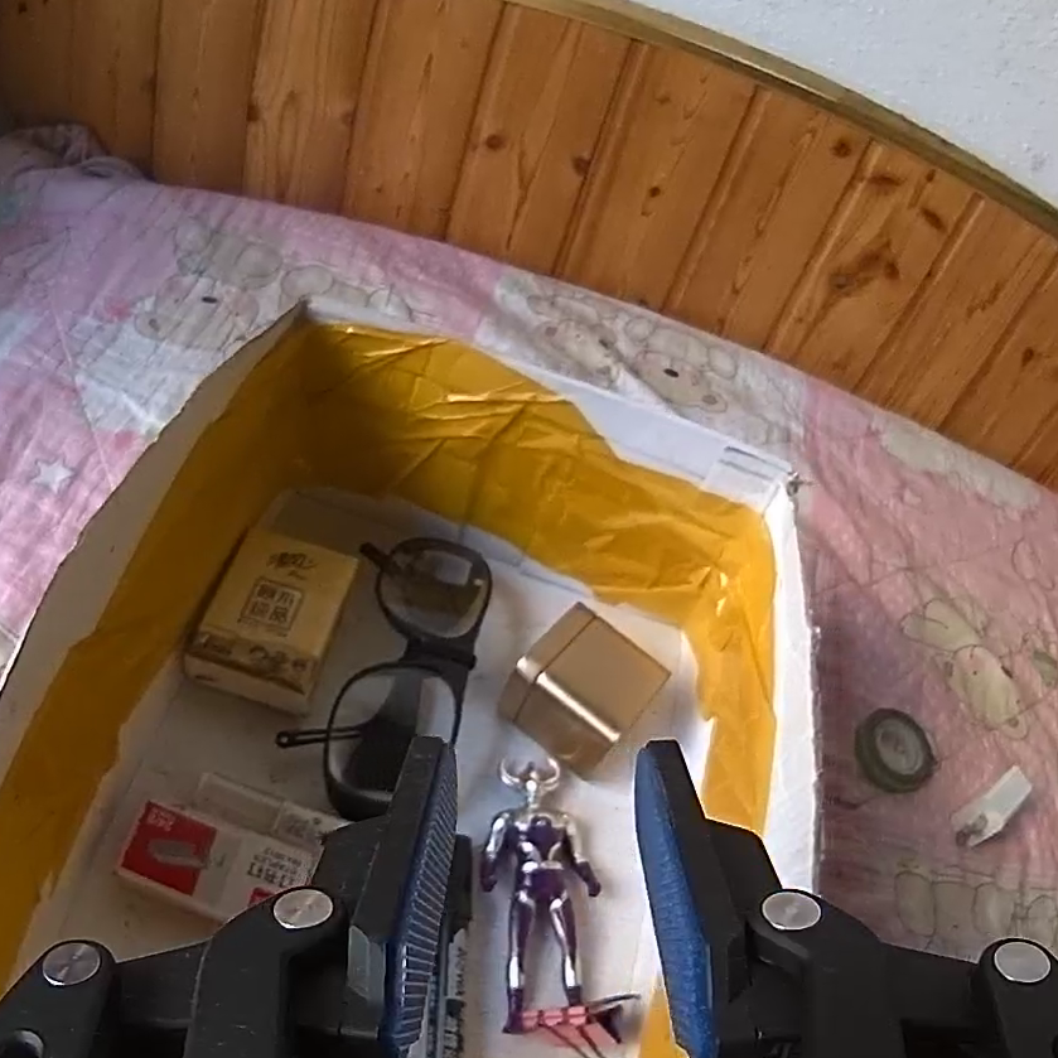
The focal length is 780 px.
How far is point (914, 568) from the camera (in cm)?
48.5
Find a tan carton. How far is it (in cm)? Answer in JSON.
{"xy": [273, 603], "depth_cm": 31.3}
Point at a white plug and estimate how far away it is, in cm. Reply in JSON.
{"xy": [991, 811], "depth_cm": 34.4}
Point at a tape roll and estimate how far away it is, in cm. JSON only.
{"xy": [897, 742], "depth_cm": 38.4}
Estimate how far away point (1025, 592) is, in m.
0.512
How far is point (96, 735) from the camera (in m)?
0.235
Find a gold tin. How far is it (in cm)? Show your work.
Location: (584, 691)
Opposite edges: (540, 747), (629, 637)
Apparent span = sqrt((629 - 540)^2 + (747 - 637)^2) = 141 px
Real span: about 6.0 cm
Distance = focal length * real span / apparent span = 780 * 6.0 / 141 = 33.2 cm
